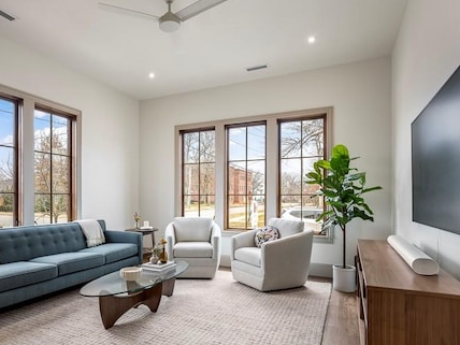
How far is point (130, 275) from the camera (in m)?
2.81
